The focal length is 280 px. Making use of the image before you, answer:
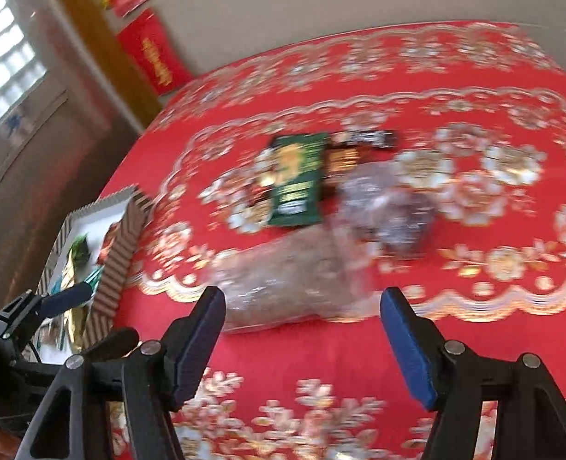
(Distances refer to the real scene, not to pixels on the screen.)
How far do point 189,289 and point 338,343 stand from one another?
0.491 ft

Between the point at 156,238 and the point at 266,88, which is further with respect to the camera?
the point at 266,88

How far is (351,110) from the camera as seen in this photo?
31.9 centimetres

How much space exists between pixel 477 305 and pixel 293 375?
13.4cm

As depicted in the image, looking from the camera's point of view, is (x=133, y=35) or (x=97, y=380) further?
(x=133, y=35)

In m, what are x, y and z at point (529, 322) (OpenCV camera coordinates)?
(0.160, 0.065, 0.127)

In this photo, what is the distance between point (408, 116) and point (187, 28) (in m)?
0.613

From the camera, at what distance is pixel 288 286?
191mm

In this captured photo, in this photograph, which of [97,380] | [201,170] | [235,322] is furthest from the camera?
[201,170]

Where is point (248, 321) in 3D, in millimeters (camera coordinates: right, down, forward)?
(-24, 64, 191)

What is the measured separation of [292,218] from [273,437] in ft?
0.574

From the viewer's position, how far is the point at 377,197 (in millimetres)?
179

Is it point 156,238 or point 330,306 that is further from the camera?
point 156,238

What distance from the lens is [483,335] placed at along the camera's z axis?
0.459ft

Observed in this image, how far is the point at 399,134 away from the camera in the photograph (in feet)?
0.870

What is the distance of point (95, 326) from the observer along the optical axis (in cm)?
24.5

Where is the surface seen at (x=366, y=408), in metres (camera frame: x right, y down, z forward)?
(0.050, 0.113, 0.148)

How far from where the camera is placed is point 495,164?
7.82 inches

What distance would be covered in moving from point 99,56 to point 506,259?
949 mm

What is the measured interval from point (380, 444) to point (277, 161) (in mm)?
252

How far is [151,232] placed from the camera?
1.090 ft

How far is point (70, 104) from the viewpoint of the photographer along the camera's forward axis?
1.808ft

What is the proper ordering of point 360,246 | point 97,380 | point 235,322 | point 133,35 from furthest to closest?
point 133,35 > point 360,246 > point 235,322 > point 97,380
